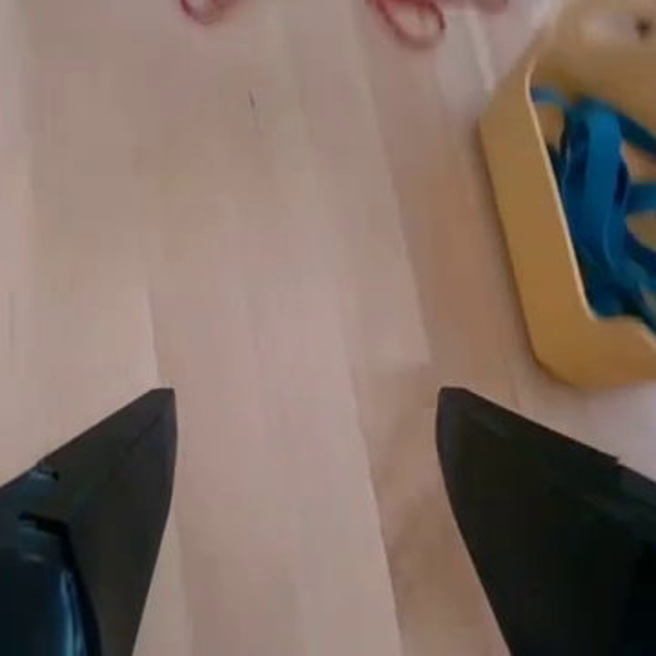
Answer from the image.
- alignment move for the yellow basket located at 655,55? Use inches.
- Move 8.9 inches right and 3.3 inches up.
- how much further forward from fingertips to the yellow basket located at 655,55
Use inches.
- Looks like 11.0 inches.
